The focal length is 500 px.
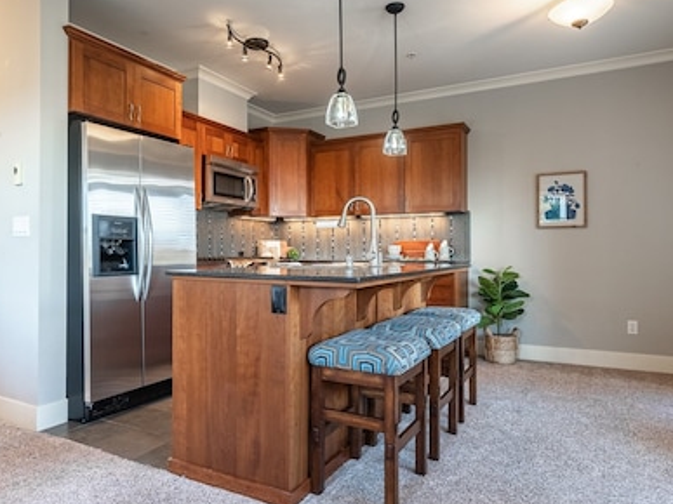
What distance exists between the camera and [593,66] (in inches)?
179

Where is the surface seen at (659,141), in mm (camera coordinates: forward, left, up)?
(4402, -2679, 925)

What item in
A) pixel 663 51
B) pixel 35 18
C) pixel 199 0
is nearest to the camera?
pixel 35 18

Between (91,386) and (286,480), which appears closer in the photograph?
(286,480)

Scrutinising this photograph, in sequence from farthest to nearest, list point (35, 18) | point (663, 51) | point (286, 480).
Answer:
point (663, 51), point (35, 18), point (286, 480)

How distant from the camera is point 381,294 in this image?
297cm

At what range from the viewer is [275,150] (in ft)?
17.3

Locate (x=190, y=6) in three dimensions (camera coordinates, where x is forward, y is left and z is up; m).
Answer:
(3.25, 0.98, 1.64)

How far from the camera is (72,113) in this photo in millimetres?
2902

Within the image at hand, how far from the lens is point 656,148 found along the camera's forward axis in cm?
442

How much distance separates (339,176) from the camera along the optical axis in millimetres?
5364

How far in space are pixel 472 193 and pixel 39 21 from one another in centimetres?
388

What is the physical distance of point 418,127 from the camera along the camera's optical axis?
516 cm

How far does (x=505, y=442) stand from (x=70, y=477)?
2.14 meters

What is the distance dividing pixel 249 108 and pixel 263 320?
162 inches

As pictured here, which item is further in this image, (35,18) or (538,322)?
(538,322)

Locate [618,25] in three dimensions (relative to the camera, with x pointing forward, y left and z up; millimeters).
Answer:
(3793, -2026, 1650)

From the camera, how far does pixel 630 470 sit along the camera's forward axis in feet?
7.92

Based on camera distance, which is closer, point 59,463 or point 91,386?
point 59,463

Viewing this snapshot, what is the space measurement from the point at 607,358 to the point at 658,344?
391mm

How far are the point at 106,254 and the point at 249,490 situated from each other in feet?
5.68

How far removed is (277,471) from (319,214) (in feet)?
12.3

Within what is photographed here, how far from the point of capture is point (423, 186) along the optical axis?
5.00 m
